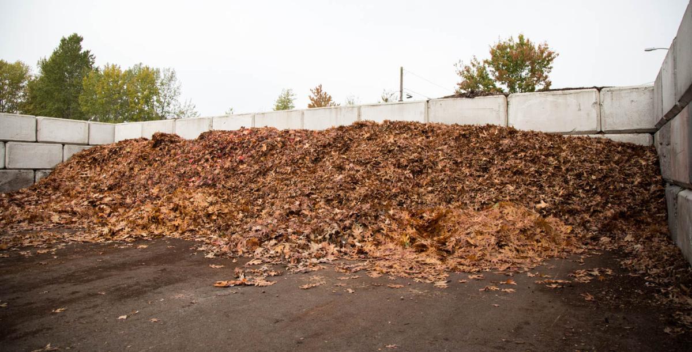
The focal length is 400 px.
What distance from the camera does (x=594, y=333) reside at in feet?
8.61

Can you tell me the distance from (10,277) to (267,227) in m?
2.86

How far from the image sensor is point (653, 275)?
372 centimetres

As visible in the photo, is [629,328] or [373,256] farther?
[373,256]

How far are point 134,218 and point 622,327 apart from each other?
7.04m

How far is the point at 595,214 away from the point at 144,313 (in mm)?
5678

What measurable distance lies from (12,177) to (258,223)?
27.1ft

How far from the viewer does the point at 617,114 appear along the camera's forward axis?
276 inches

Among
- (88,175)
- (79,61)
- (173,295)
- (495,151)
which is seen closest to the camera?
(173,295)

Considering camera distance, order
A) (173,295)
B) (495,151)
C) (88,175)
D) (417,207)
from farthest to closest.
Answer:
(88,175)
(495,151)
(417,207)
(173,295)

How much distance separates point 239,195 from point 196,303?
4.12 meters

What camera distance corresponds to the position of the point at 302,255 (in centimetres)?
487

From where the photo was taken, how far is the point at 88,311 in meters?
3.19

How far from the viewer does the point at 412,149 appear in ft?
23.9

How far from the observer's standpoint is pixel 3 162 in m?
9.92

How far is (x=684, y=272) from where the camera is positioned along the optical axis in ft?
11.7

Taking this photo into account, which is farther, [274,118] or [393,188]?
[274,118]

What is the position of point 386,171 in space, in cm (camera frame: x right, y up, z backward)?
(69, 8, -677)

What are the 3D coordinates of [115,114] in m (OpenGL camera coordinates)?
(-23.91, 6.33, -41.03)

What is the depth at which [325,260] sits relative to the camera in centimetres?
475

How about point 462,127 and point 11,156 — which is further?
point 11,156

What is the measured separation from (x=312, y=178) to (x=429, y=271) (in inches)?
134

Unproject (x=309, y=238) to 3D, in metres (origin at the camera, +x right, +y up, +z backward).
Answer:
(-0.49, -0.84, -5.36)
